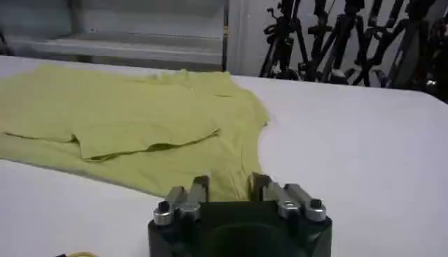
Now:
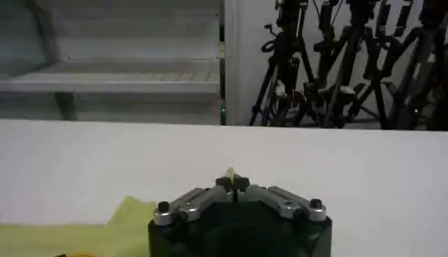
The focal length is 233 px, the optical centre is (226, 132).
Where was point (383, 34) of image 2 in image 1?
[375, 24]
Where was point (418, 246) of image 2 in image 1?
[323, 131]
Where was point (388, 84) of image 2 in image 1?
[377, 72]
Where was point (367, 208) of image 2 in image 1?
[301, 116]
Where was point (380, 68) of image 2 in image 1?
[371, 56]
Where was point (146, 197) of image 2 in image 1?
[158, 102]
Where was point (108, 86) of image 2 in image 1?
[127, 53]
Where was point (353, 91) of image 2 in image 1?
[343, 75]
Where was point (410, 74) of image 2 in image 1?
[394, 61]
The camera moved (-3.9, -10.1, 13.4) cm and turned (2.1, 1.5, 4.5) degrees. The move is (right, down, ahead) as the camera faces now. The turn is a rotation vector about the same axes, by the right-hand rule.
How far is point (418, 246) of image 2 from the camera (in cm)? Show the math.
Same point in image 1: (323, 131)
Lens distortion: small
Corrected for the turn = (323, 131) rotated by (-2.1, -1.5, -4.5) degrees = (316, 132)
Disparity in y = 132 - 246 = -114 px
Pixels from centre = 132 - 132 = 0 px
Depth = (focal length * move down - pixels from centre * move ahead) / disparity = (233 * (-10.1) - 0 * 13.4) / (-114) = (-2353.3 - 0) / (-114) = -2353.3 / (-114) = 20.6 cm
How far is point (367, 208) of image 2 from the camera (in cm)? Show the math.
Same point in image 1: (301, 116)
Lens distortion: small
Corrected for the turn = (301, 116) rotated by (-2.1, -1.5, -4.5) degrees = (293, 119)
Disparity in y = 119 - 208 = -89 px
Pixels from centre = 119 - 132 = -13 px
Depth = (focal length * move down - pixels from centre * move ahead) / disparity = (233 * (-10.1) - (-13) * 13.4) / (-89) = (-2353.3 - (-174.2)) / (-89) = -2179.1 / (-89) = 24.5 cm
